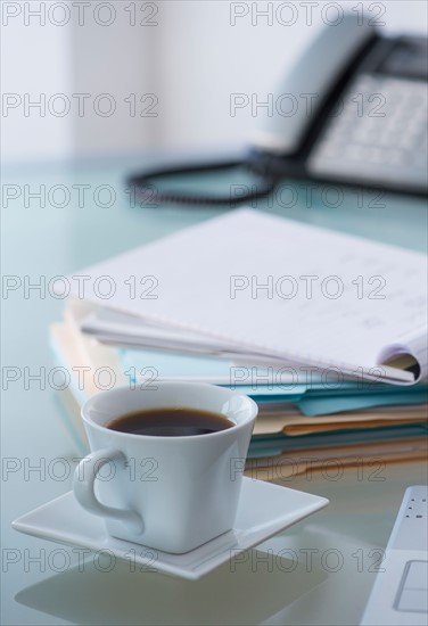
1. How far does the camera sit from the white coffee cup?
about 81.2 cm
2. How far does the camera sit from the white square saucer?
about 80.7 cm
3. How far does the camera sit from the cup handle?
about 81.9 cm
